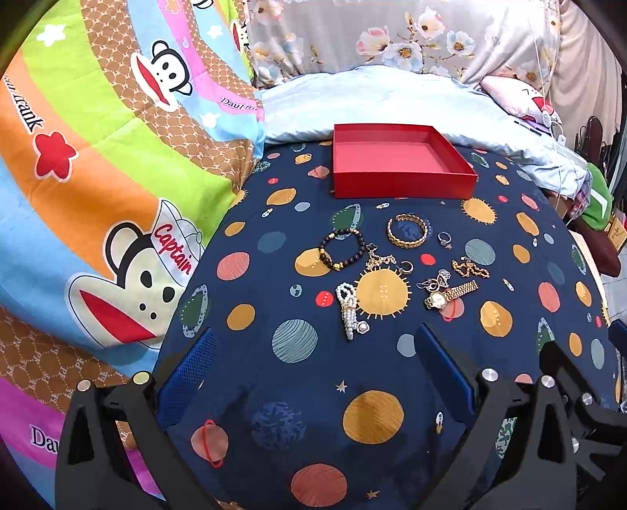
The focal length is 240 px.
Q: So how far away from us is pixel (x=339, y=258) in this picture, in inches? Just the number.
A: 11.8
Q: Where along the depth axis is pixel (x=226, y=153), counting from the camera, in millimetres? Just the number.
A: 453
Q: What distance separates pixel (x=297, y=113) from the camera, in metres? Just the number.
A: 0.599
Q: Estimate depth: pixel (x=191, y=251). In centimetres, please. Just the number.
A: 32.8
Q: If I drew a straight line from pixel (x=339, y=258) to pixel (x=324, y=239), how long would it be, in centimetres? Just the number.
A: 3.6
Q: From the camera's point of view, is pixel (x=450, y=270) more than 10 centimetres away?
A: Yep
